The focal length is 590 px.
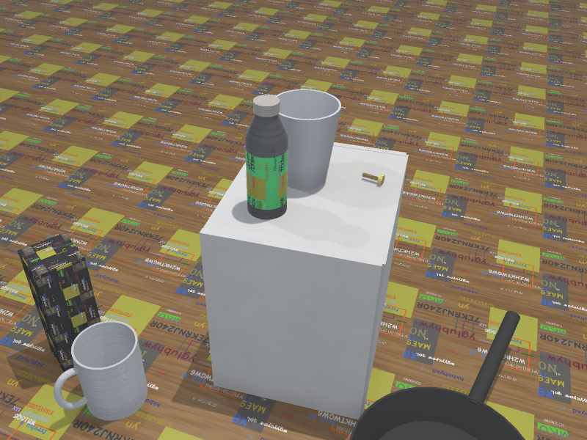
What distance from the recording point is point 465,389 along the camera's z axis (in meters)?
0.87

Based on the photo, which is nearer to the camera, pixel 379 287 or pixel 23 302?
pixel 379 287

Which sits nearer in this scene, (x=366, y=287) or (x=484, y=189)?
(x=366, y=287)

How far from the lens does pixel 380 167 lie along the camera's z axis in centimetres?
82.8

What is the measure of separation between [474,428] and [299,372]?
0.830ft

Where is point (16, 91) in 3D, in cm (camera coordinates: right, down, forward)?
(-79.0, -36.7, 167.4)

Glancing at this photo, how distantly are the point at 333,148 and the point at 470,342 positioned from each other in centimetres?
38.8

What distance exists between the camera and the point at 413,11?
235.2 cm

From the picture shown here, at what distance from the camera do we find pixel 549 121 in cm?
159.1

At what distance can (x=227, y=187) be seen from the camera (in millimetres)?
1297

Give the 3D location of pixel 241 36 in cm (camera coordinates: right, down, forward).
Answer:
(-18.6, -65.1, 207.8)

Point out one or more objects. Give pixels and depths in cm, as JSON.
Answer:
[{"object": "mug", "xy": [110, 383], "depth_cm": 77.3}, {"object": "bottle", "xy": [266, 160], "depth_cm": 67.3}, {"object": "cup", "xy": [309, 135], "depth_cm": 71.8}, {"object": "bolt", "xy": [378, 179], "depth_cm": 78.3}]

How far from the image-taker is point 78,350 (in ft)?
2.62

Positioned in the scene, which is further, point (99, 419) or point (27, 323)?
point (27, 323)

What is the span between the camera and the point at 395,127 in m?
1.54

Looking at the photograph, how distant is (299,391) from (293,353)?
0.259 feet

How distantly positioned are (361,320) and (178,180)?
2.369ft

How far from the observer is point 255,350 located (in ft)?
2.62
